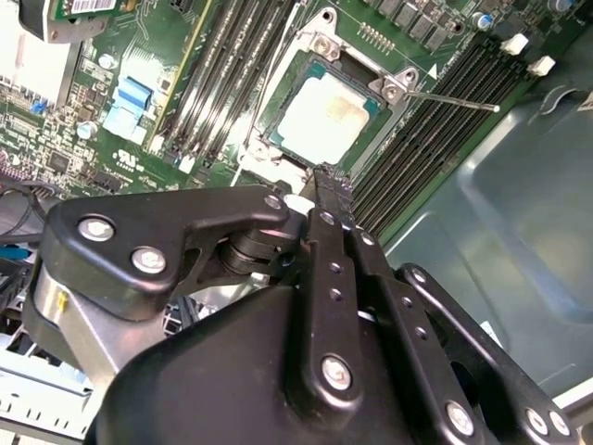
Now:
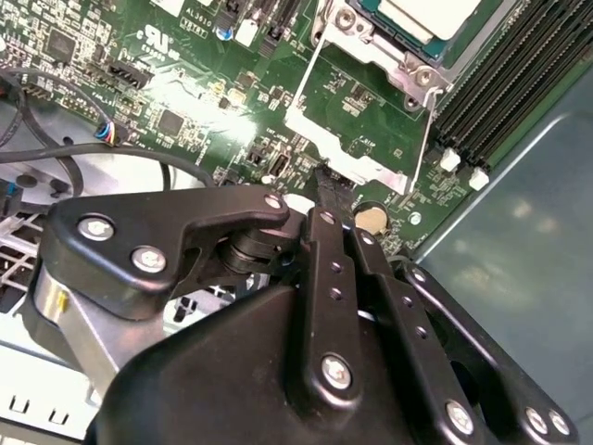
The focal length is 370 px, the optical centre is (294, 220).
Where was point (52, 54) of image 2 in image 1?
[53, 167]
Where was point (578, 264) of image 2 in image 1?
hidden
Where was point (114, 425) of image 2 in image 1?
on the gripper
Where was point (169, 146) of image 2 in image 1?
hidden
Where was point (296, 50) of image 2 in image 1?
[228, 165]
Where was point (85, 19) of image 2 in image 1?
[75, 146]
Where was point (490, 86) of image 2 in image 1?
[374, 190]
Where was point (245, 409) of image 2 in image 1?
on the gripper
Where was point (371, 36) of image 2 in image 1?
[280, 160]
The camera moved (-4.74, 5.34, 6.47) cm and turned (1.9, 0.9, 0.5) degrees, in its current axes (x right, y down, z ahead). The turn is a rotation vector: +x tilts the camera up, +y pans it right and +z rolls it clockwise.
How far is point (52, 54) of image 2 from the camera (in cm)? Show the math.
Match in image 1: (53, 167)
Lens distortion: small
Without the rotation = (53, 167) rotated by (-1.9, -0.9, -0.5) degrees = (45, 181)
Disparity in y = 181 − 54 = 127 px
Pixels from centre = 181 − 220 = -39 px
Depth = (focal length × move down − pixels from centre × move ahead) ÷ disparity = (370 × 5.34 − (-39) × 6.47) ÷ 127 = (1975.8 − (-252.33)) ÷ 127 = 2228.13 ÷ 127 = 17.5 cm
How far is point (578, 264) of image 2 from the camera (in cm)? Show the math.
Match in image 1: hidden, so can't triangulate
Estimated depth ≈ 14.3 cm
